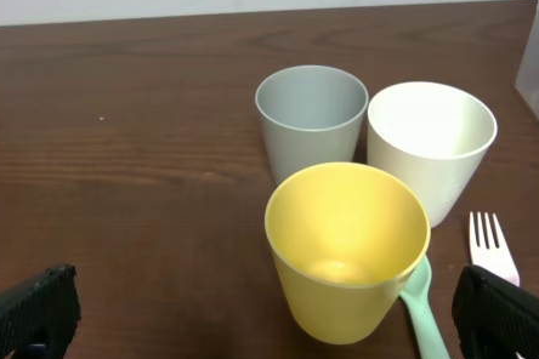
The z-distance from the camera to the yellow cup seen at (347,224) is 0.24 meters.
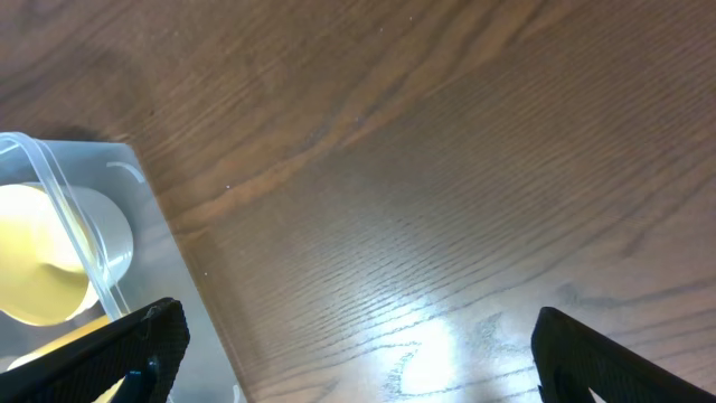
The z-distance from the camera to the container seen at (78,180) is 0.25 meters.
